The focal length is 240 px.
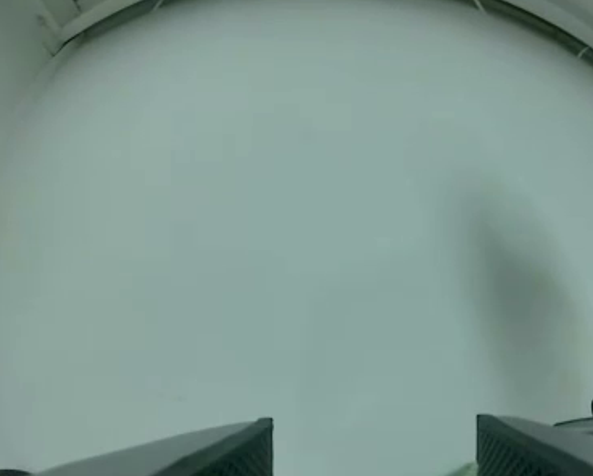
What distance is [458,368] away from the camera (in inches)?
14.95

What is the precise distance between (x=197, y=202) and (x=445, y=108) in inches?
29.59

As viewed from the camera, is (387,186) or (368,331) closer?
(368,331)

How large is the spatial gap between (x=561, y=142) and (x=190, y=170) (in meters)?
1.188

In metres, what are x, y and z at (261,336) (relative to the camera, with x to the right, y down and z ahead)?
(-0.079, 0.199, 0.496)

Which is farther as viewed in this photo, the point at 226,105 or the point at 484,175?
the point at 226,105

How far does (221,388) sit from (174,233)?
384 mm

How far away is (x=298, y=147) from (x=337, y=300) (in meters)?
0.413

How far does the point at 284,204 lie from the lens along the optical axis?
23.83 inches

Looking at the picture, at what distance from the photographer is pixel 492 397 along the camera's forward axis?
1.090ft

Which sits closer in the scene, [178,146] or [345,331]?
[345,331]

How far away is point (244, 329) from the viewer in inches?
20.00

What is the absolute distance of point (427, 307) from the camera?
0.446 m

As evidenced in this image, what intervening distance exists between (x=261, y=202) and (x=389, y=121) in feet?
1.357

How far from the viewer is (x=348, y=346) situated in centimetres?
45.3

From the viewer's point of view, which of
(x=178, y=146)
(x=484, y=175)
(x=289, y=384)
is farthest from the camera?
(x=178, y=146)

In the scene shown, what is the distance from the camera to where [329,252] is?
0.537 m

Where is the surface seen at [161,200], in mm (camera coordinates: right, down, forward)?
(-362, -109, 683)

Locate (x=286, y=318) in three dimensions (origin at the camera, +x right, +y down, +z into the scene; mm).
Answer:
(-27, 164, 501)

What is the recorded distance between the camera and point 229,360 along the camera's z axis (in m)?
0.484

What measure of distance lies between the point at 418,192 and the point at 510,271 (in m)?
0.300

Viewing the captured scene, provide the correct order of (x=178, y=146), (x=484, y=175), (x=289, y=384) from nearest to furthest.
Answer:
(x=289, y=384) < (x=484, y=175) < (x=178, y=146)

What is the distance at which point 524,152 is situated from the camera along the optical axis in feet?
1.819
